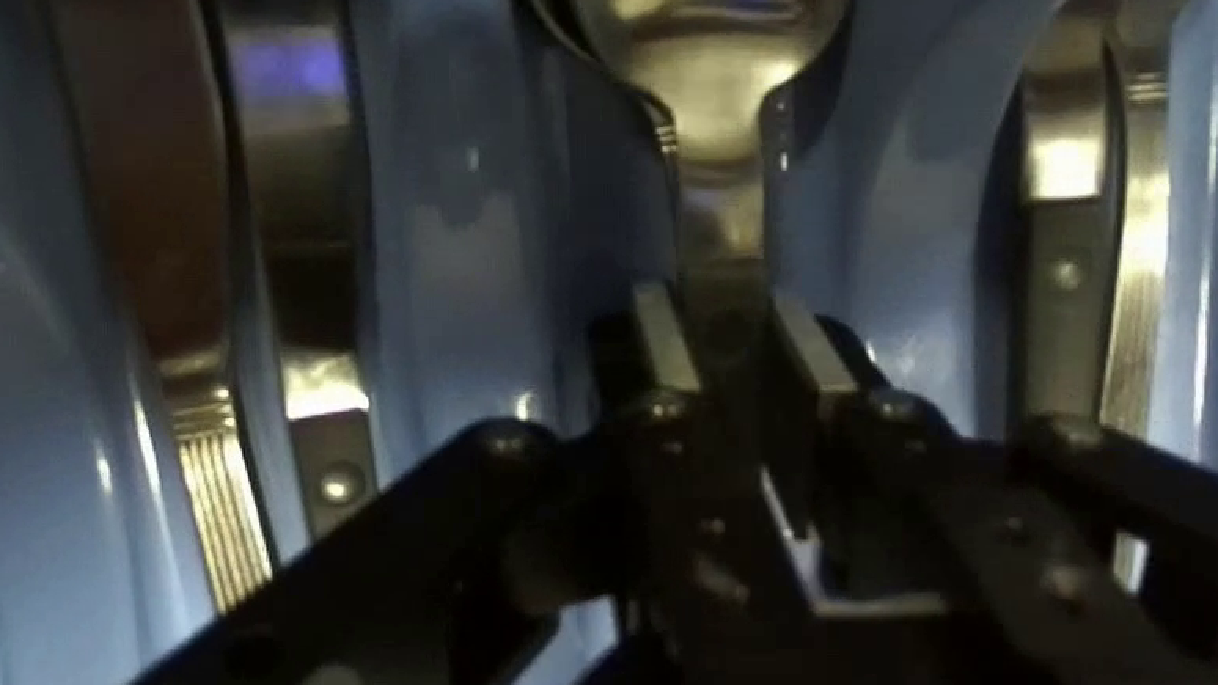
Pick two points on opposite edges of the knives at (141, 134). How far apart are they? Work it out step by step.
Actual size ≈ 2.0 cm
Endpoints: (79, 150), (224, 113)
Apparent size = √((224 − 79)² + (150 − 113)²) = 150 px
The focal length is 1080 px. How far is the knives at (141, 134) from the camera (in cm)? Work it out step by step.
Distance = focal length × actual size / apparent size = 1080 × 2.0 / 150 = 14.4 cm
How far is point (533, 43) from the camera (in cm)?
15.0
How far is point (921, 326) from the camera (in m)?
0.167
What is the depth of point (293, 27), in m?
0.146
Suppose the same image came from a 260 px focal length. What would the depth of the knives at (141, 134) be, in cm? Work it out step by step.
Distance = focal length × actual size / apparent size = 260 × 2.0 / 150 = 3.5 cm
